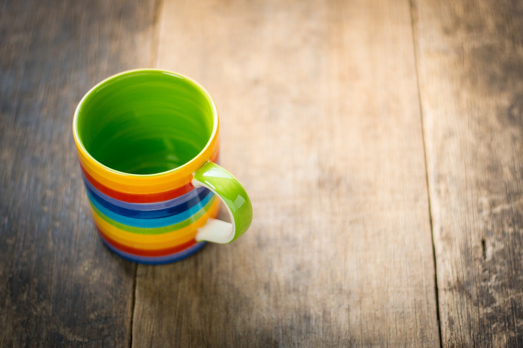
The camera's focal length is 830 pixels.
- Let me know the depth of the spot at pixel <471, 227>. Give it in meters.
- In camera coordinates, the spot at pixel <471, 227> has a depth of 0.532 m.
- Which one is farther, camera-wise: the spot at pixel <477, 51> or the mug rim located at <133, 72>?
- Depth comparison of the spot at pixel <477, 51> and the mug rim located at <133, 72>: the farther is the spot at pixel <477, 51>.
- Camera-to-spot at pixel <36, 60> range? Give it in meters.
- Measured from the camera, the spot at pixel <36, 60> is 0.601 m away.
